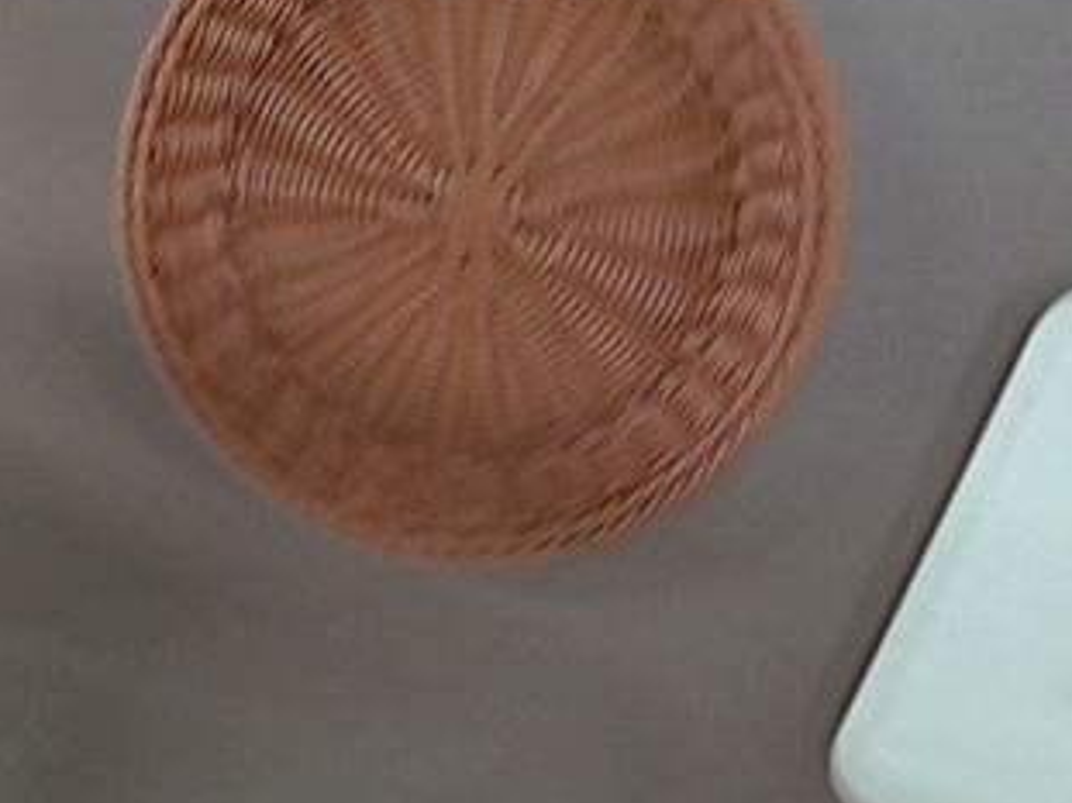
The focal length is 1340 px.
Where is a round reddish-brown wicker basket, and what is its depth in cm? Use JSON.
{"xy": [487, 136], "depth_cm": 57.3}
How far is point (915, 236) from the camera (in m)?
0.57
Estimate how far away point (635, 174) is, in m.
0.57
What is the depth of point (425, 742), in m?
0.66
